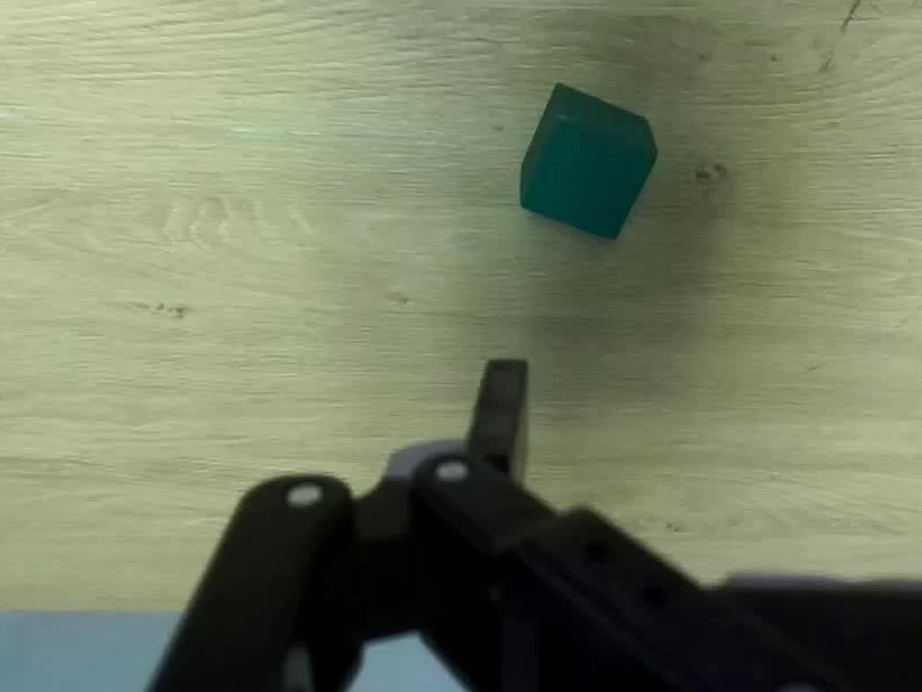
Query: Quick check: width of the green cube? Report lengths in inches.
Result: 2.2
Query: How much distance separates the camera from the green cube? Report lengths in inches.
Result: 15.1
